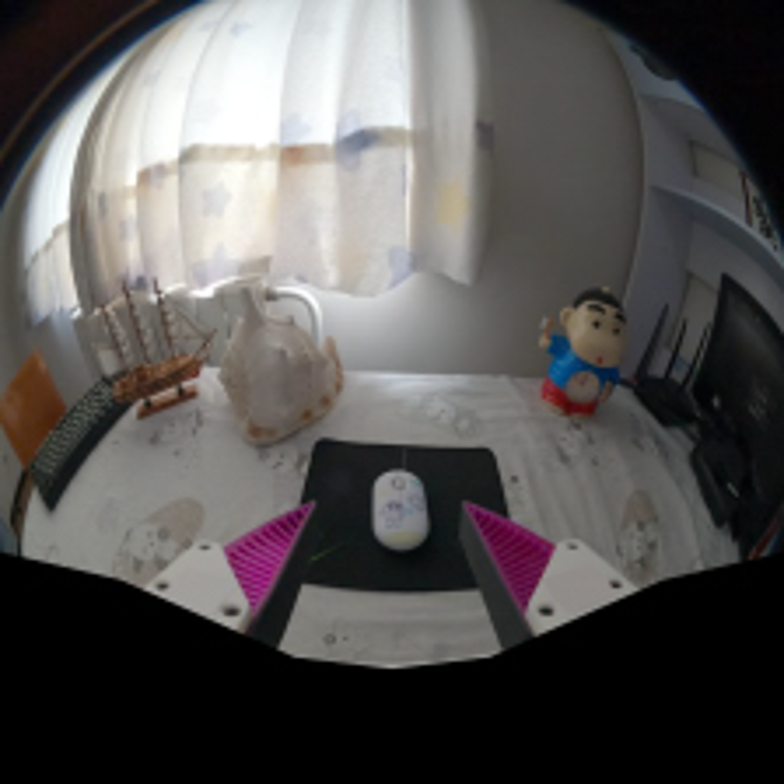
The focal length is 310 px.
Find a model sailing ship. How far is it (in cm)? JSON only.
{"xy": [159, 386], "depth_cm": 39.7}
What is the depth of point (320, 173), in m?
0.453
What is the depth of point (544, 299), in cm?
68.2
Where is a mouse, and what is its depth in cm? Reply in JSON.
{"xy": [400, 523], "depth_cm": 29.4}
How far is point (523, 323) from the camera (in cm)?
72.8
